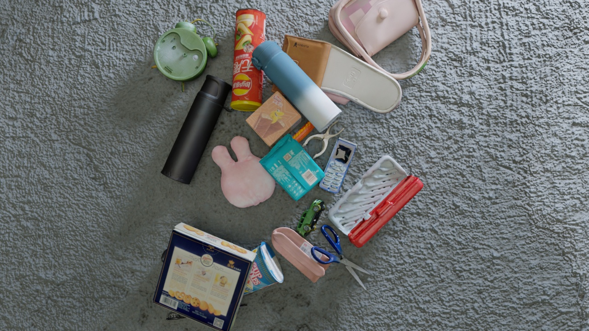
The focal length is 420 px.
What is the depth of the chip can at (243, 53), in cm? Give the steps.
Edges: (252, 8), (245, 111)
Actual span parallel to the image plane ≈ 23.0 cm
Span in the image = √((252 − 245)² + (111 − 8)²) = 103 px
Depth = focal length × actual span / span in the image = 420 × 23.0 / 103 = 93.8 cm
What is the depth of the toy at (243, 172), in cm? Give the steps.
Edges: (233, 137), (265, 200)
Actual span parallel to the image plane ≈ 15.9 cm
Span in the image = √((265 − 233)² + (200 − 137)²) = 71 px
Depth = focal length × actual span / span in the image = 420 × 15.9 / 71 = 94.1 cm
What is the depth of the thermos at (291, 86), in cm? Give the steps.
Edges: (257, 46), (332, 122)
Actual span parallel to the image plane ≈ 22.2 cm
Span in the image = √((332 − 257)² + (122 − 46)²) = 107 px
Depth = focal length × actual span / span in the image = 420 × 22.2 / 107 = 87.1 cm
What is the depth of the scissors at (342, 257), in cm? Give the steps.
Edges: (311, 254), (364, 285)
Actual span parallel to the image plane ≈ 13.8 cm
Span in the image = √((364 − 311)² + (285 − 254)²) = 61 px
Depth = focal length × actual span / span in the image = 420 × 13.8 / 61 = 95.0 cm
